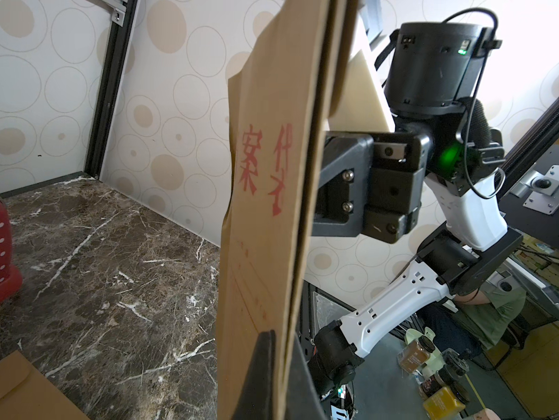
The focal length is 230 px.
Determine the additional camera distance of the point at (x=181, y=326) over the point at (x=443, y=41). Answer in a sentence. The extra depth of the point at (x=181, y=326) over the point at (x=443, y=41) is 28.4 cm.
Who's farther from the camera here, the point at (x=499, y=68) or the point at (x=59, y=386)? Answer in a sentence. Depth comparison of the point at (x=499, y=68) and the point at (x=59, y=386): the farther is the point at (x=499, y=68).
From where this photo was taken, how far away is the point at (x=492, y=334)? Answer in a sentence. The depth of the point at (x=492, y=334) is 136.1 cm.
What's the depth of the point at (x=194, y=146) in this frame? Answer in a sentence. The point at (x=194, y=146) appears at a camera distance of 68.7 cm.
For this image, determine the depth of the point at (x=539, y=211). Answer in a sentence. The z-distance from the camera to the point at (x=539, y=211) is 60.1 cm.
